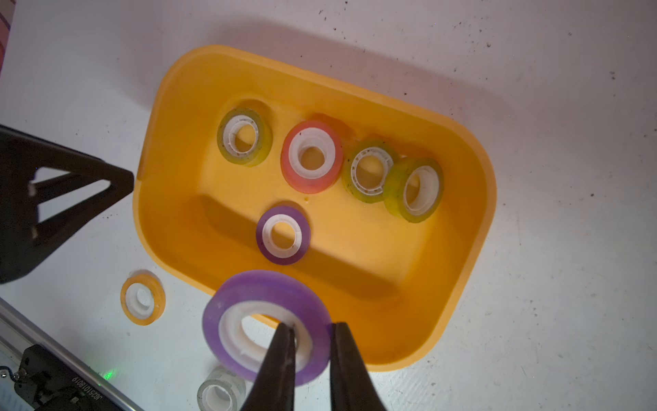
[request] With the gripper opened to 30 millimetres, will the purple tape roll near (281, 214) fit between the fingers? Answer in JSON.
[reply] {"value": false}
